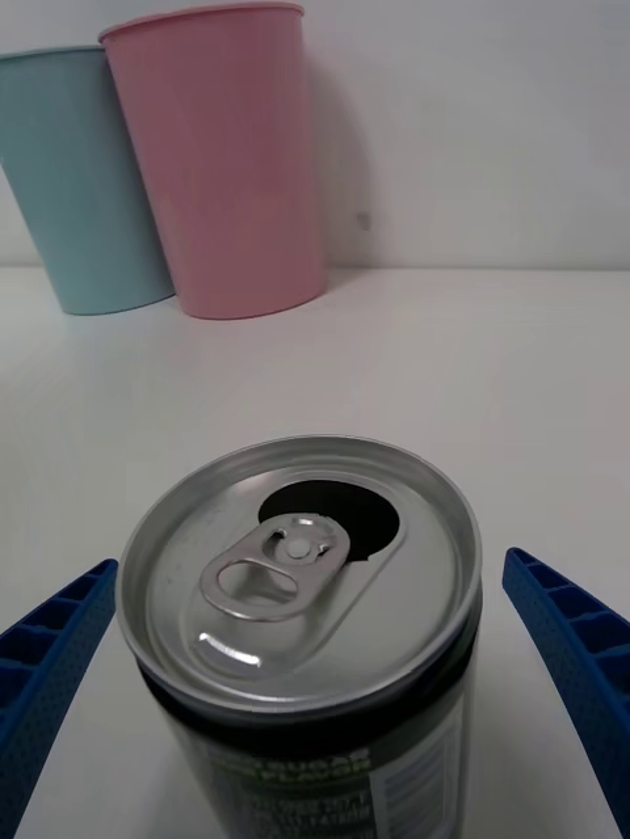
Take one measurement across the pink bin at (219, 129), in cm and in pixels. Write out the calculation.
Real span ≈ 14.0 cm
Opposite edges: (141, 169), (310, 154)
Apparent span = √((310 - 141)² + (169 - 154)²) = 170 px
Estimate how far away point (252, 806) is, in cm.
7.0
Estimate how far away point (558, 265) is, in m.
0.471
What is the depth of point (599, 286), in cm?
42.2
